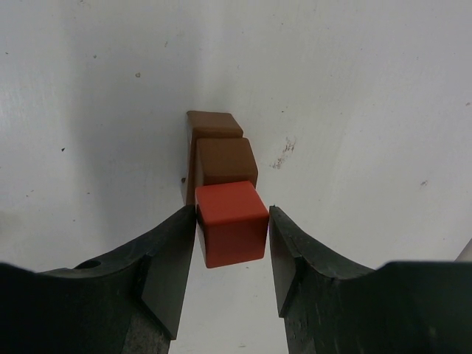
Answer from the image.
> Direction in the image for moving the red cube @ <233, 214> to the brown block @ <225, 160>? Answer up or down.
up
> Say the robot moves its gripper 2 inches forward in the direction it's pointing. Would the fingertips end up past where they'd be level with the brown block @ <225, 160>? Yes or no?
yes
